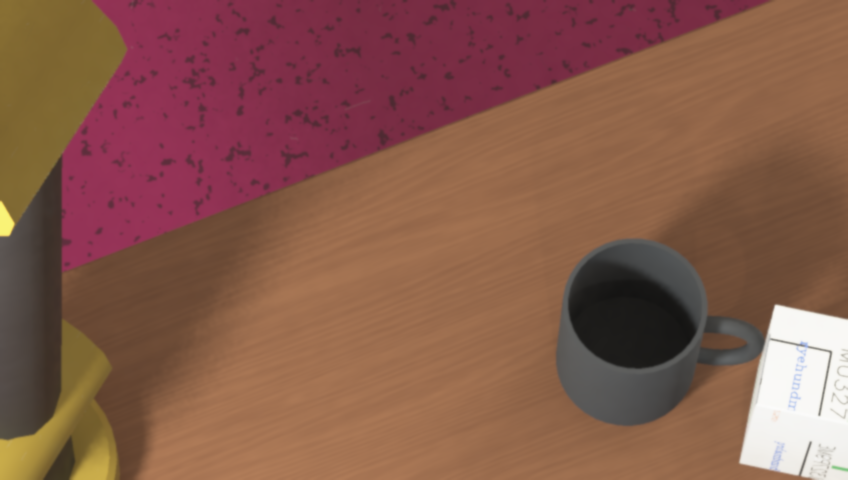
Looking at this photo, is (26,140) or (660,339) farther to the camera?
(660,339)

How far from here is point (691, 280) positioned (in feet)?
7.080

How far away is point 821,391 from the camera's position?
6.923 feet

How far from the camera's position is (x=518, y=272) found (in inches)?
88.49

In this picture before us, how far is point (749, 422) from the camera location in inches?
85.36

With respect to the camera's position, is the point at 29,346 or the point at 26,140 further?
the point at 29,346

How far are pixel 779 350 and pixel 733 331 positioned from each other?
0.136 feet

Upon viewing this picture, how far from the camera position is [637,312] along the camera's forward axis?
2234 millimetres

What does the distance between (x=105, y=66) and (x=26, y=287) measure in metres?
0.204

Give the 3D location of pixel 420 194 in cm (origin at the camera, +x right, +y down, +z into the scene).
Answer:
(-0.2, -2.7, 226.6)

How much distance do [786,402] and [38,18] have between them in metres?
0.659

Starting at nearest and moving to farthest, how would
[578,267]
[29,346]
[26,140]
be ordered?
1. [26,140]
2. [29,346]
3. [578,267]

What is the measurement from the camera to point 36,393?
196.8 cm

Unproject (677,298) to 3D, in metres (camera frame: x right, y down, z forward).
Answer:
(0.149, 0.034, 2.203)

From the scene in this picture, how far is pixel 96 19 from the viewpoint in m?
1.608

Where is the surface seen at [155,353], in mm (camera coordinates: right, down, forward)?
(-159, 67, 2226)

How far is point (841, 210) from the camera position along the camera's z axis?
2264 millimetres

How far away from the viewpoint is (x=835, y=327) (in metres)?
2.125

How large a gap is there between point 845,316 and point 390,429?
0.281m

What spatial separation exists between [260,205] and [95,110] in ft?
3.062

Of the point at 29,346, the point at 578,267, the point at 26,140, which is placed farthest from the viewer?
the point at 578,267

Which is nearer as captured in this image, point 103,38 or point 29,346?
point 103,38

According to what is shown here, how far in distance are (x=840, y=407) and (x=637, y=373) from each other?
0.381 ft
